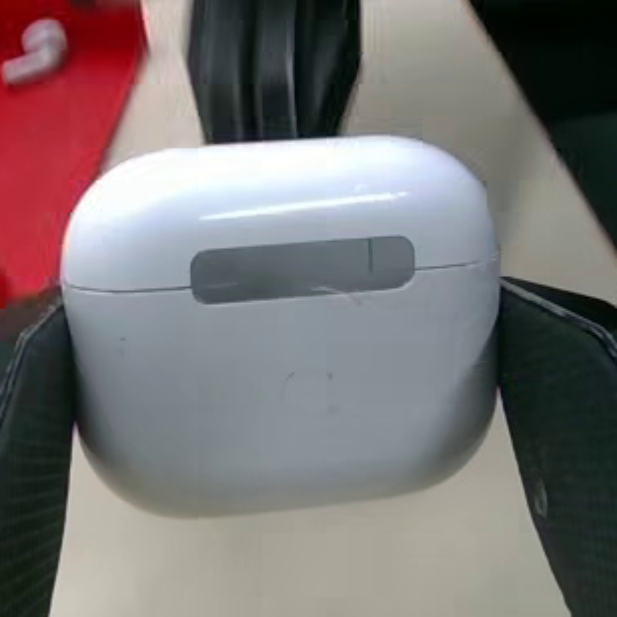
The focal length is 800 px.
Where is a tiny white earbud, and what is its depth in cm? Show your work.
Location: (45, 43)
Endpoints: (7, 83), (60, 29)
Size in pixels = sqrt((60 - 7)^2 + (83 - 29)^2) = 76 px
Real size: about 3.5 cm
Depth = focal length * real size / size in pixels = 800 * 3.5 / 76 = 36.8 cm
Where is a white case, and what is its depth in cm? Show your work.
Location: (281, 305)
Endpoints: (74, 343), (497, 303)
Size in pixels = sqrt((497 - 74)^2 + (343 - 303)^2) = 425 px
Real size: about 4.8 cm
Depth = focal length * real size / size in pixels = 800 * 4.8 / 425 = 9.0 cm
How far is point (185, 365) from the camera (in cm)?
8.8
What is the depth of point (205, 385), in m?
0.089
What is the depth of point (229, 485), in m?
0.094
